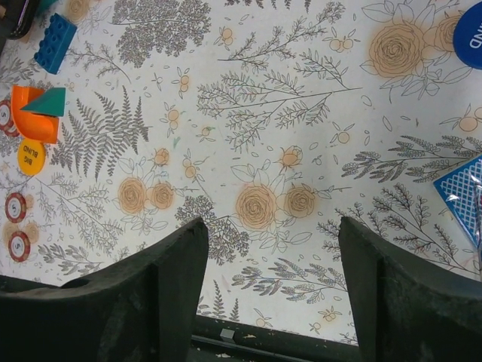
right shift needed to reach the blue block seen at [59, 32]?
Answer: No.
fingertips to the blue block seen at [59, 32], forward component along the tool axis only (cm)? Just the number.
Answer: 29.6
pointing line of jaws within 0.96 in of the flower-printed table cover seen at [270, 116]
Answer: No.
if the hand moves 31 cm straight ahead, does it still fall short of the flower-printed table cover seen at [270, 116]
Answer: No.
